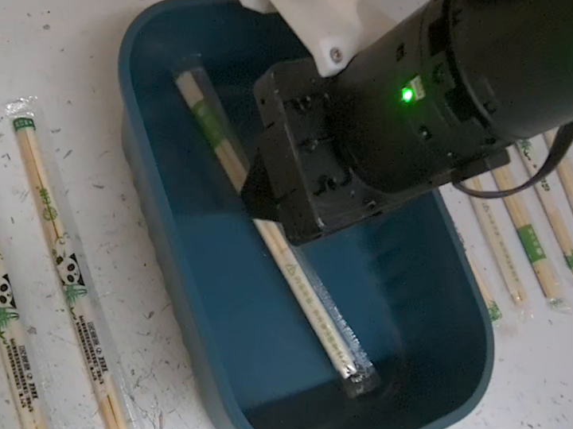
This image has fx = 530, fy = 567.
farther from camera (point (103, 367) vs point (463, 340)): Point (463, 340).
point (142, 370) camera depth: 27.6 cm.
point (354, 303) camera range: 35.0 cm.
